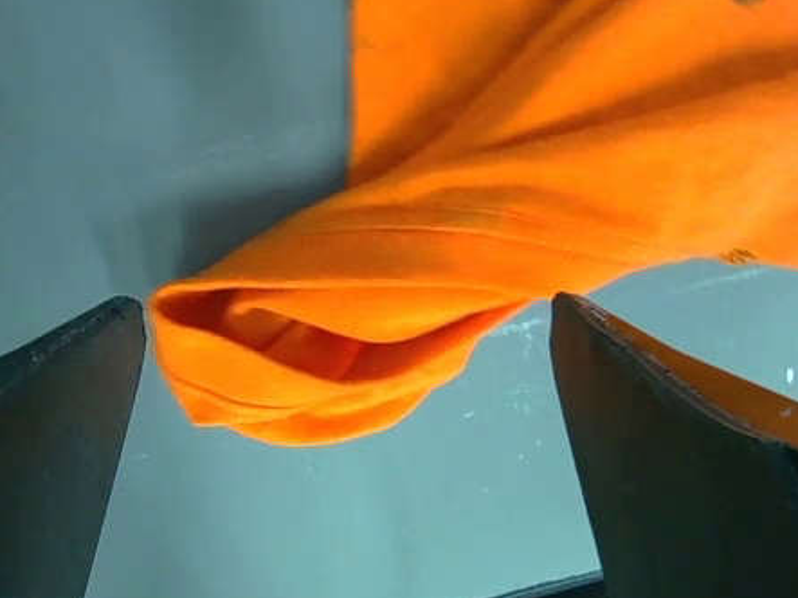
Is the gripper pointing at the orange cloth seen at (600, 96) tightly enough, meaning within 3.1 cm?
No.
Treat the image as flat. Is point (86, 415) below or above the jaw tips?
Below.
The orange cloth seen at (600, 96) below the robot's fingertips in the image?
No.
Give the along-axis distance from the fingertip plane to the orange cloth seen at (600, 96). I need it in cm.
Around 5.8 cm.
